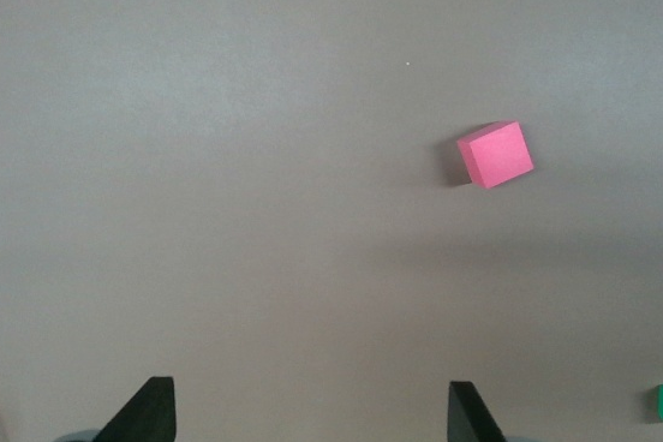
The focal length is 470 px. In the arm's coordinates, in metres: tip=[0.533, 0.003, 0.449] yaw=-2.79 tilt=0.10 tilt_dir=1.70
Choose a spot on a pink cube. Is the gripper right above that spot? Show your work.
Pink cube: pixel (496, 154)
Going straight down, the gripper lands at: (341, 213)
Gap right in the image ≈ 0.181 m
Gap up in the image ≈ 0.075 m
Image right, in the arm's axes = (cos(yaw), sin(yaw)) = (cos(-2.79), sin(-2.79)) = (-0.939, -0.344)
Image up, in the arm's axes = (-sin(yaw), cos(yaw)) = (0.344, -0.939)
Move = gap right · image right + gap up · image up = 0.181 · (-0.939, -0.344) + 0.075 · (0.344, -0.939) = (-0.144, -0.133) m
New position = tip + move = (0.533, 0.003) + (-0.144, -0.133) = (0.389, -0.130) m
Length of the move = √((-0.144)² + (-0.133)²) = 0.196 m
Lined up (within 0.02 m)? 0.196 ≥ 0.02, so no
